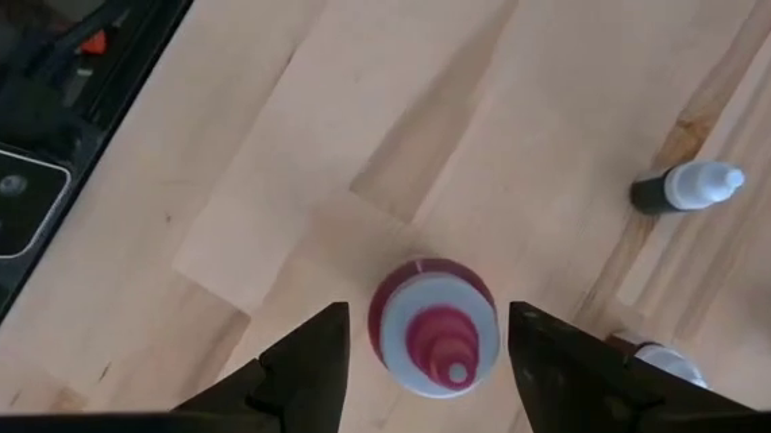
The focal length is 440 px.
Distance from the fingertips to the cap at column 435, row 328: 2 centimeters.
